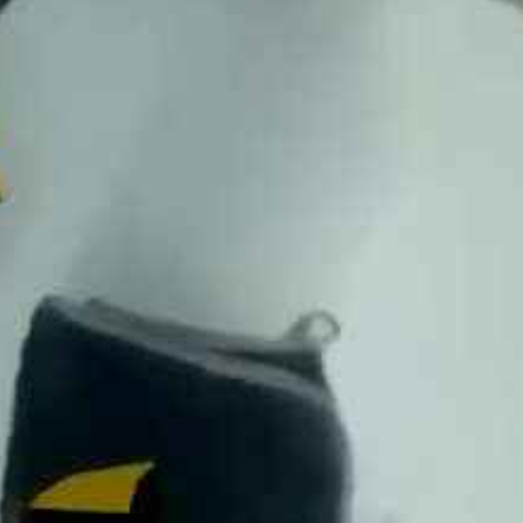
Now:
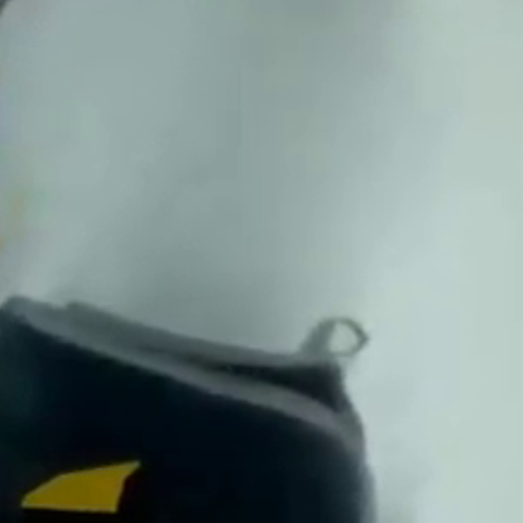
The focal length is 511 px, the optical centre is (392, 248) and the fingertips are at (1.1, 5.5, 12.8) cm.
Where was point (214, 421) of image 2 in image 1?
[225, 396]
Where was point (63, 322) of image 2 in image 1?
[92, 315]
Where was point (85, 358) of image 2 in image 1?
[115, 344]
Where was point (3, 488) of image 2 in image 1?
[39, 465]
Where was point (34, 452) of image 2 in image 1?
[73, 425]
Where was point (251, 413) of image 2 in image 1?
[256, 390]
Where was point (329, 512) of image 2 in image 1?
[320, 473]
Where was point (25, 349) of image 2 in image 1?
[62, 339]
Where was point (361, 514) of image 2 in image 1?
[344, 475]
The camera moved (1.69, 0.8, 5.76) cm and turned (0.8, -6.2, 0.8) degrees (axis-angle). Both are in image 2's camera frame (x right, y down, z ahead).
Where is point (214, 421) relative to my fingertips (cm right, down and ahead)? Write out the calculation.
In image 1: (225, 396)
Lens distortion: large, but it has little effect on this depth
With the camera's turn undone = (225, 396) rotated by (-0.8, 6.2, -0.8) degrees = (286, 401)
Disparity in x = 286 - 214 = 72 px
Pixels from centre = 286 - 392 = -106 px
Depth = (focal length * move right - pixels from centre * move ahead) / disparity = (511 * 1.69 - (-106) * 5.76) / 72 = (863.59 - (-610.56)) / 72 = 1474.15 / 72 = 20.5 cm
Right of the camera ≈ -7.8 cm
Down from the camera ≈ 7.6 cm
Offset = (right, down, depth) - fingertips = (-7.8, 7.6, 20.5) - (1.1, 5.5, 12.8) = (-8.9, 2.1, 7.7) cm
Is that point where the fingertips would close? no
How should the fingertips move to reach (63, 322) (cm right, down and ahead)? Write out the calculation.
In image 1: (92, 315)
Lens distortion: too large to triangulate
Depth by eye ≈ 20.0 cm
Right of the camera ≈ -15.3 cm
Down from the camera ≈ 3.4 cm
Offset = (right, down, depth) - fingertips = (-15.3, 3.4, 20.0) - (1.1, 5.5, 12.8) = (-16.4, -2.1, 7.2) cm
Is that point where the fingertips would close? no
